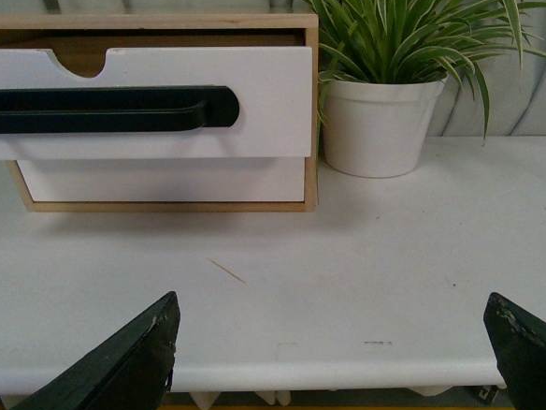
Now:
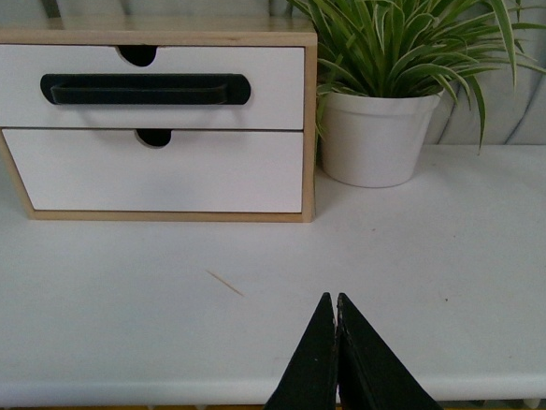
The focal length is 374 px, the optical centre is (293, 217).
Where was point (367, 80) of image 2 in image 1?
[369, 68]
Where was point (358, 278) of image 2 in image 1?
[363, 265]
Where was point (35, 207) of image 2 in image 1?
[34, 199]
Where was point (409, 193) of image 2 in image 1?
[414, 182]
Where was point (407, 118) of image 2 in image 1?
[410, 105]
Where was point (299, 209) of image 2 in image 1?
[302, 198]
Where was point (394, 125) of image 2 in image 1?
[397, 113]
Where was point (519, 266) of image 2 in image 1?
[528, 252]
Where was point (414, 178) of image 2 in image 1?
[418, 168]
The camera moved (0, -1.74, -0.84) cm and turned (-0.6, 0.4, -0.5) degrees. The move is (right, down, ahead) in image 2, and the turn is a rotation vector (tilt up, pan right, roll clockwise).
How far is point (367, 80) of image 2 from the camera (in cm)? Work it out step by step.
Same point in image 1: (369, 68)
Lens distortion: small
Corrected for the turn = (369, 68) rotated by (0.6, -0.4, 0.5) degrees = (368, 64)
Shift in y = 64 - 80 = -16 px
Pixels from centre = 64 - 217 = -153 px
Depth = (focal length × move down - pixels from centre × move ahead) / shift = (374 × (-1.74) - (-153) × (-0.84)) / (-16) = (-650.76 - 128.52) / (-16) = -779.28 / (-16) = 48.7 cm
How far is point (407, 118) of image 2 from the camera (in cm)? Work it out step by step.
Same point in image 1: (410, 105)
Lens distortion: small
Corrected for the turn = (410, 105) rotated by (0.6, -0.4, 0.5) degrees = (408, 102)
Shift in y = 102 - 118 = -16 px
Pixels from centre = 102 - 217 = -115 px
Depth = (focal length × move down - pixels from centre × move ahead) / shift = (374 × (-1.74) - (-115) × (-0.84)) / (-16) = (-650.76 - 96.6) / (-16) = -747.36 / (-16) = 46.7 cm
